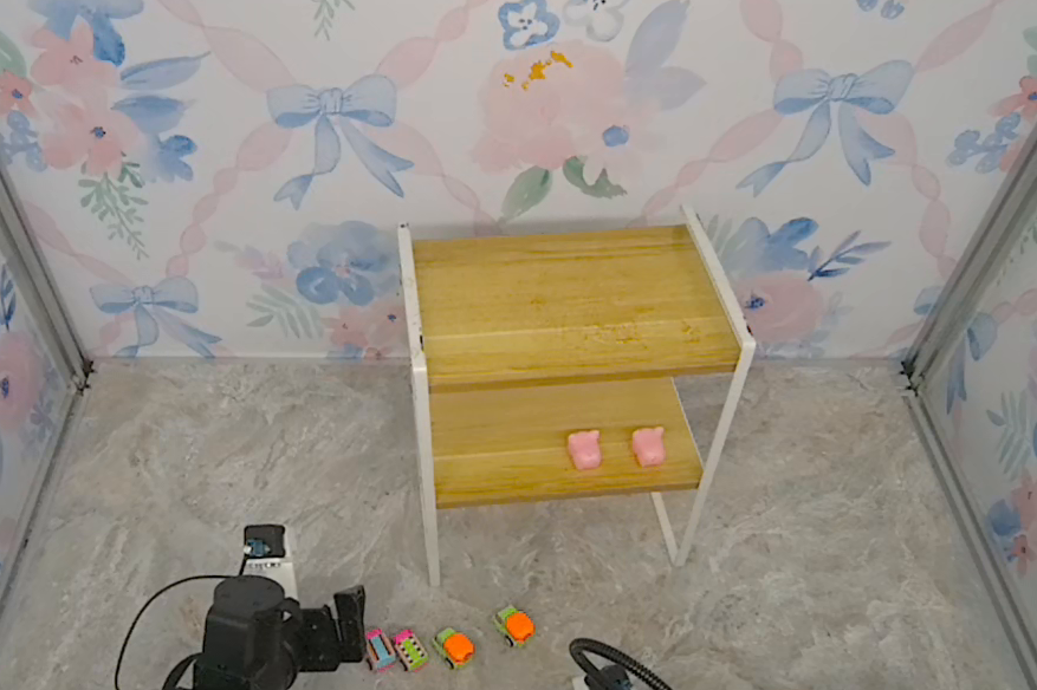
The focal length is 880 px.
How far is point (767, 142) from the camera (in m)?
1.00
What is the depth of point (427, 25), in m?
0.91
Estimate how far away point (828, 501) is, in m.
1.08
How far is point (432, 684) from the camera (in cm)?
93.6
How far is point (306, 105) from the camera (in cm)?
97.0
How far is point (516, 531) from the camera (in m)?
1.06
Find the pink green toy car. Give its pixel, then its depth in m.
(413, 655), 0.924 m
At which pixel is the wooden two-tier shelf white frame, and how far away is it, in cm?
(548, 359), 77.3 cm
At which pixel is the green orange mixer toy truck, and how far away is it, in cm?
(453, 645), 93.1 cm
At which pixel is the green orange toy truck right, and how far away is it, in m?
(517, 626), 0.946 m
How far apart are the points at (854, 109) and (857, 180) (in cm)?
9.7
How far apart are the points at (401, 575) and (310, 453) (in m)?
0.22
